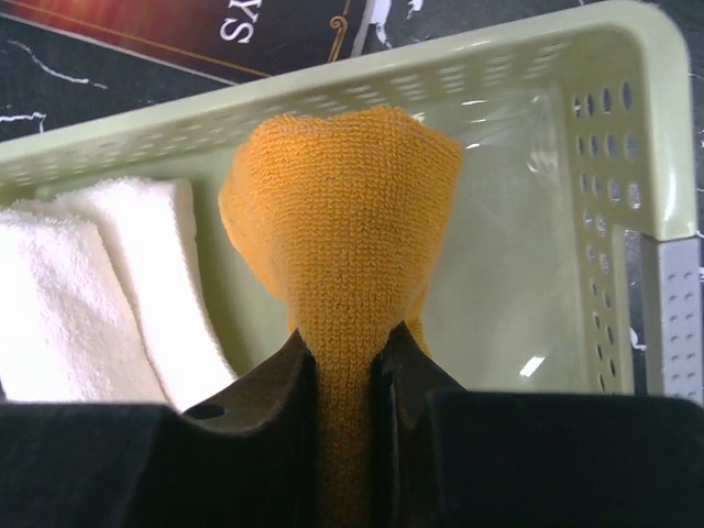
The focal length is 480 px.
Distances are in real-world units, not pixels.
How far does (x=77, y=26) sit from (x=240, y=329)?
16.7 cm

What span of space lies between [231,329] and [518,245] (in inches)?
5.98

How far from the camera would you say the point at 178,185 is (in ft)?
0.736

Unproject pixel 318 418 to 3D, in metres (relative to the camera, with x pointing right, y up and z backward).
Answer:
(-0.007, -0.031, -0.097)

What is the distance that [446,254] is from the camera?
0.224 meters

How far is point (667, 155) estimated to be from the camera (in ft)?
0.408

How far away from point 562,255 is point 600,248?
0.034 m

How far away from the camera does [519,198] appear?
21.0 cm

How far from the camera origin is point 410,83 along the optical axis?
6.09 inches

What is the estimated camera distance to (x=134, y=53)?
0.766 feet

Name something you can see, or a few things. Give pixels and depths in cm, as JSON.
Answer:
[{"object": "cream-white towel", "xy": [78, 298], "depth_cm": 21.9}, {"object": "pale green basket", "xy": [617, 66], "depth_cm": 13.3}, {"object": "mustard-yellow towel", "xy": [342, 220], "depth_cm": 10.8}, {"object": "dark printed sheet", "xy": [188, 29], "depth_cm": 22.5}]

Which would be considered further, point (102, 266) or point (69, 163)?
point (102, 266)

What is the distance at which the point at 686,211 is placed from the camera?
12.7 centimetres

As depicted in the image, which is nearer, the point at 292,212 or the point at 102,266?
the point at 292,212

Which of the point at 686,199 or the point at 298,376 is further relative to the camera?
the point at 686,199

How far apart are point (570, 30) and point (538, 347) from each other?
150 millimetres

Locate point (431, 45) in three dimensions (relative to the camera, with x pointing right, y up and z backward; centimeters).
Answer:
(2.2, 6.0, -13.0)

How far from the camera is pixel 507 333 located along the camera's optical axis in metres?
0.228
